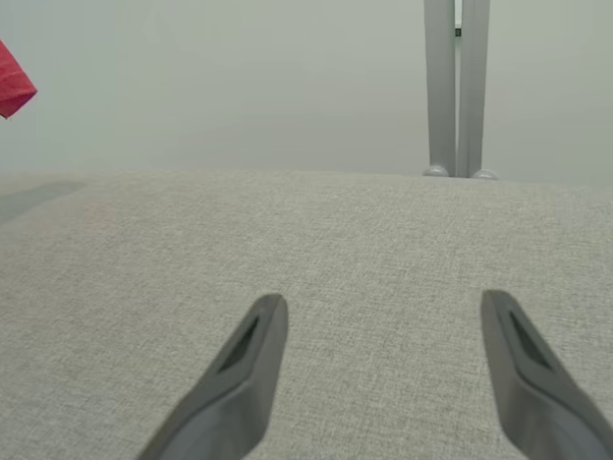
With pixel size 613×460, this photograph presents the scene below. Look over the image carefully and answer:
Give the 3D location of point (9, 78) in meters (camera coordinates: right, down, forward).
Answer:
(-0.240, -0.123, 0.429)

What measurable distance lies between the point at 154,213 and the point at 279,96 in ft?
1.394

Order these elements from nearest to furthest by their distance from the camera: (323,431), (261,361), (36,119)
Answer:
(261,361) < (323,431) < (36,119)

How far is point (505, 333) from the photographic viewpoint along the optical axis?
86 millimetres

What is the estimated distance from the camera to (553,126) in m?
0.606

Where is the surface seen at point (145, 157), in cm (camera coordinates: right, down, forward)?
(-29.1, -13.0, 94.2)

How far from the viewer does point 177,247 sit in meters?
0.329

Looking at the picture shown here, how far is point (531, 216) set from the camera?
30.2 cm

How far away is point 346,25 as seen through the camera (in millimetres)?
664

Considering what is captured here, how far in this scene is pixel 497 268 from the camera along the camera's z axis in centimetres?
25.3

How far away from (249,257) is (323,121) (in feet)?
1.588

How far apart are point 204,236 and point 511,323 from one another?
272mm

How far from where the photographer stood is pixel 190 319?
25.9 centimetres

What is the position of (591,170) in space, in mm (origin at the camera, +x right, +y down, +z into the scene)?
(379, -80, 611)

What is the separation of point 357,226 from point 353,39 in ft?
1.422

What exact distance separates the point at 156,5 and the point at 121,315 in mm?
633

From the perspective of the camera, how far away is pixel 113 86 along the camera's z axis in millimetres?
885

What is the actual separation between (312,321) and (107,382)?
9.9cm

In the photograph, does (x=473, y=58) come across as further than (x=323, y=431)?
Yes

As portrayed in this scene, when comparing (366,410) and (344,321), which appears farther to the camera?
(344,321)

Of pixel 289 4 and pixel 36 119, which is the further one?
pixel 36 119

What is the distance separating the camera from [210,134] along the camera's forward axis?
0.851 meters

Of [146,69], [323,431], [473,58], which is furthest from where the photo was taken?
[146,69]
